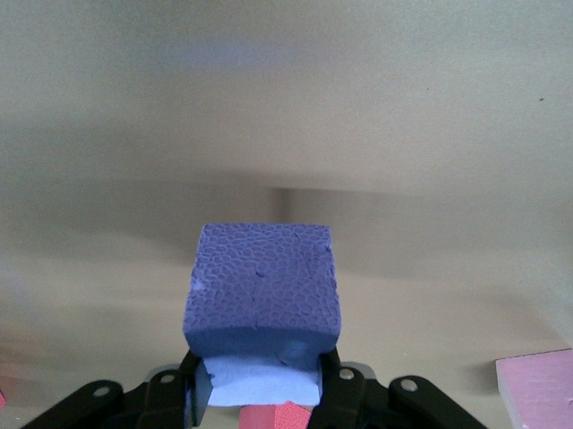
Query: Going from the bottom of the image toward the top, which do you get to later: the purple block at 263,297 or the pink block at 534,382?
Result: The purple block
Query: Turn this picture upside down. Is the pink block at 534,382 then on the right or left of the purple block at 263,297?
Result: Left
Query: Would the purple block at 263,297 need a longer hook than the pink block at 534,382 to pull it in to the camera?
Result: No
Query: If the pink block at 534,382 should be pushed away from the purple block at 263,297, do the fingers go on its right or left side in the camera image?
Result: Left
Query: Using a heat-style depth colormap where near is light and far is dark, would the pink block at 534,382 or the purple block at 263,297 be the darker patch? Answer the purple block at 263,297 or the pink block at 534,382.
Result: The pink block
